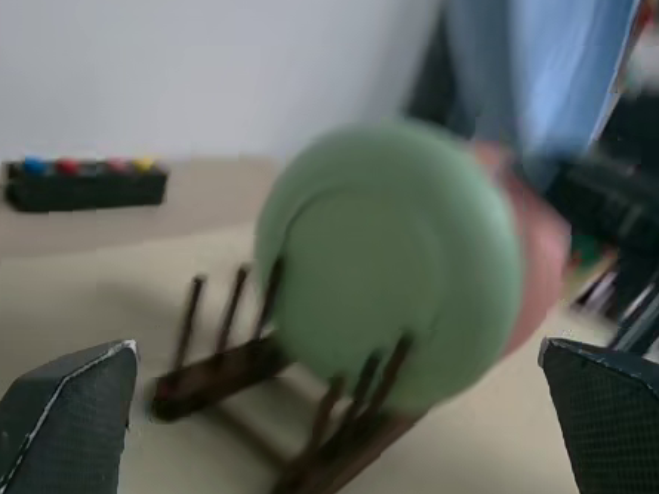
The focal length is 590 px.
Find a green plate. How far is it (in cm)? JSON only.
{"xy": [390, 225], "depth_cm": 28.1}
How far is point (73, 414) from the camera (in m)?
0.075
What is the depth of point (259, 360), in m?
0.393
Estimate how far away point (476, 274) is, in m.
0.262
